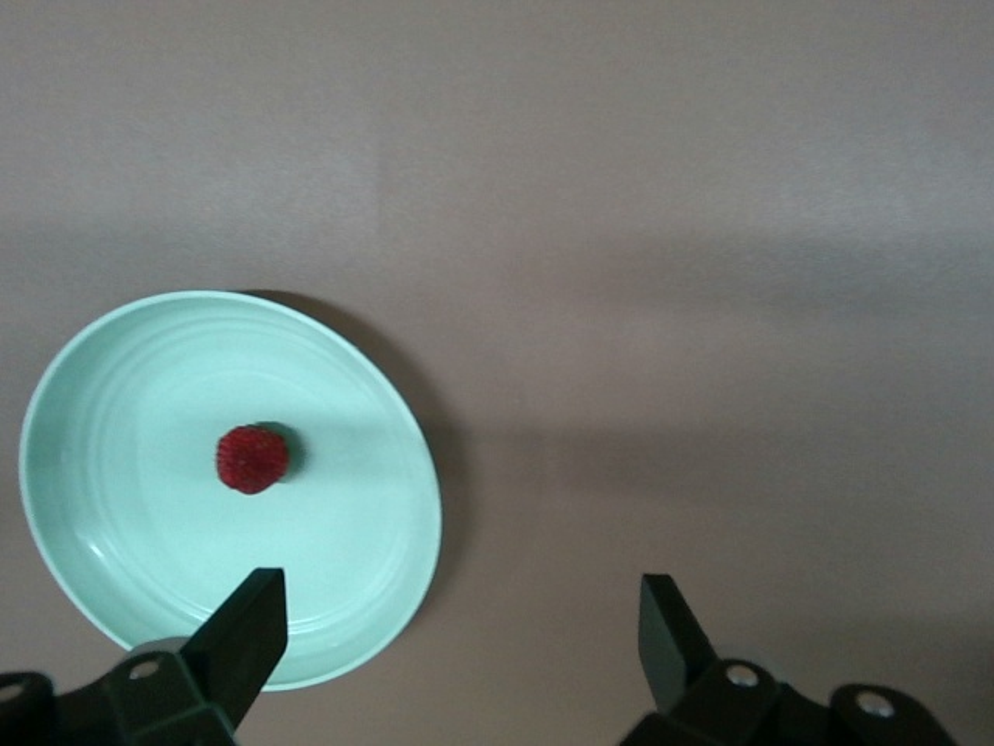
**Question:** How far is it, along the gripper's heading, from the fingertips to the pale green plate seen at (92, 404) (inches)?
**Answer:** Approximately 4.9 in.

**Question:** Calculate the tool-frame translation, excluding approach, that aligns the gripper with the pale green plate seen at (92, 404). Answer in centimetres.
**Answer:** The in-plane displacement from the gripper axis to the pale green plate seen at (92, 404) amounts to 18.6 cm left and 3.9 cm up.

